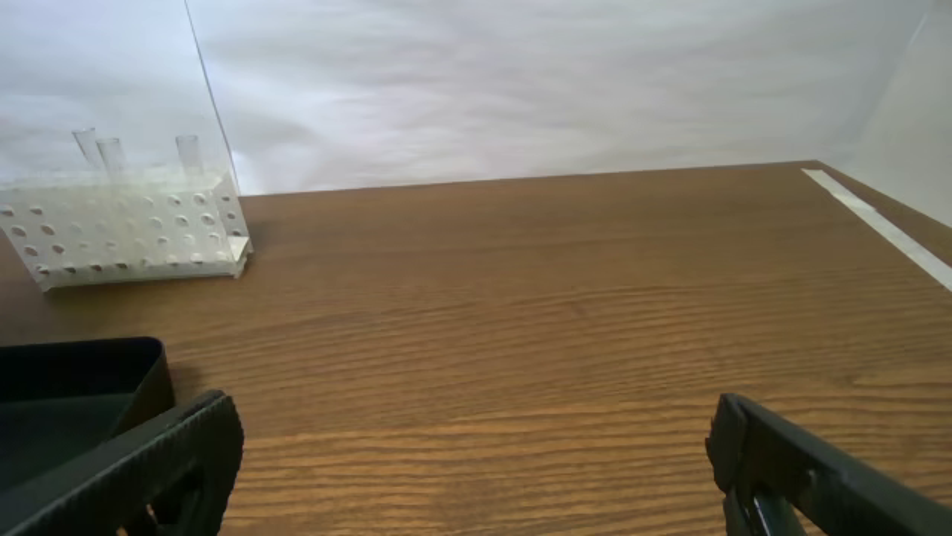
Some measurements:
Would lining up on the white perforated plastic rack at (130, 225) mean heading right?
no
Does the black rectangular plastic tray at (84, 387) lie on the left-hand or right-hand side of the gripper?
left
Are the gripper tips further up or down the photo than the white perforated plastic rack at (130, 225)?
down
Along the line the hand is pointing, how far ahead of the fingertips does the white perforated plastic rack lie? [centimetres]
approx. 29 cm
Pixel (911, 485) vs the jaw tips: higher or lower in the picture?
lower
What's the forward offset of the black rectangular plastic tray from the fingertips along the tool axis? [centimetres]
approx. 14 cm
